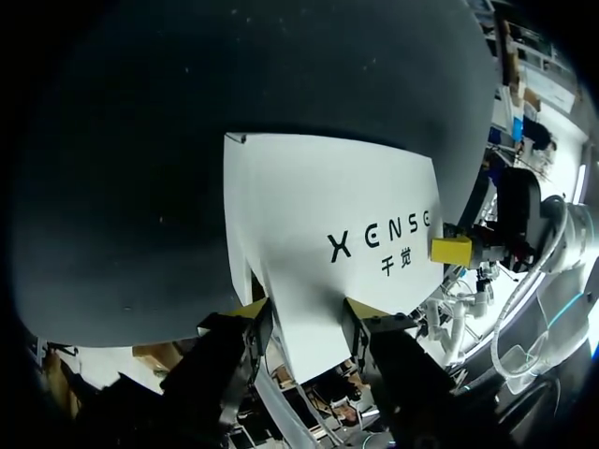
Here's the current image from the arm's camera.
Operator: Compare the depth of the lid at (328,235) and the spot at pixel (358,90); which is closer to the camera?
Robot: The lid at (328,235).
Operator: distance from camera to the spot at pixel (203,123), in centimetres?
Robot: Roughly 9.8 cm.
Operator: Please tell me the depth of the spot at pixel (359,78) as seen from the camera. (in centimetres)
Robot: Roughly 12.7 cm.
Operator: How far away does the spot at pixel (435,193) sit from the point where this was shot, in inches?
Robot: Roughly 7.2 in.
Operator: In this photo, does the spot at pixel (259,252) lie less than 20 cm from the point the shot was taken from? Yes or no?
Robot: Yes.
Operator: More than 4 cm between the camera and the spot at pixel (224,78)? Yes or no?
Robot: Yes.
